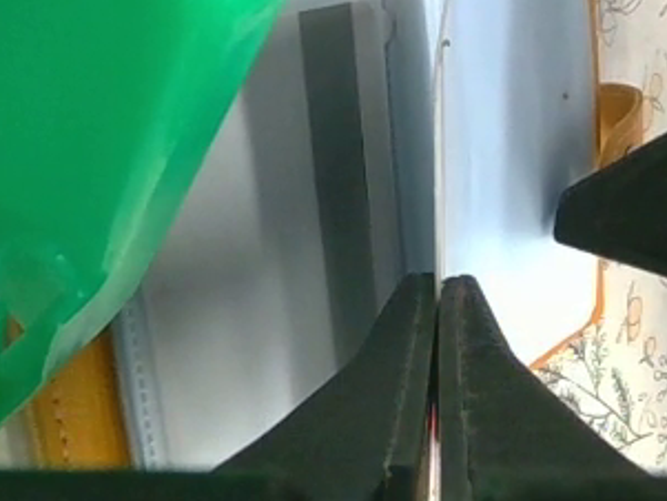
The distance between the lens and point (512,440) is 8 cm.
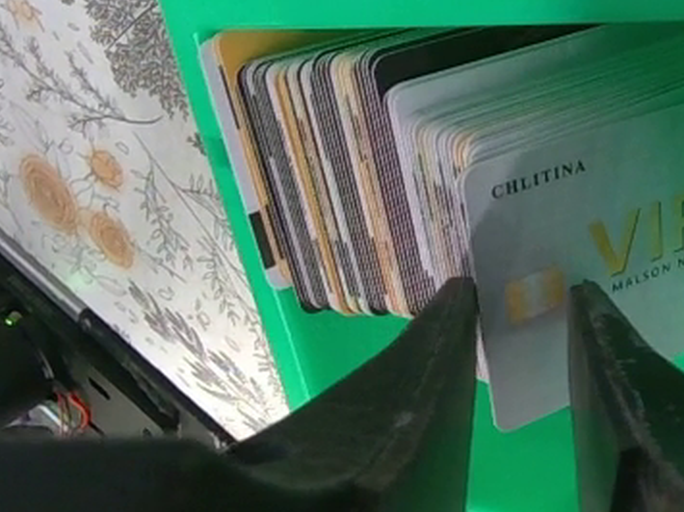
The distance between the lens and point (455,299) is 13 cm.
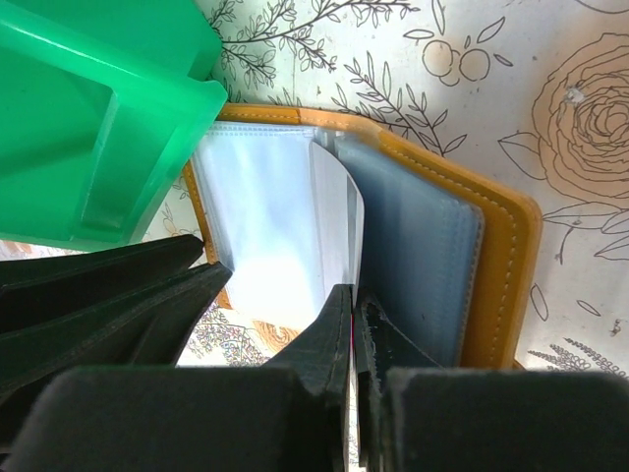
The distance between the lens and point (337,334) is 10 cm.
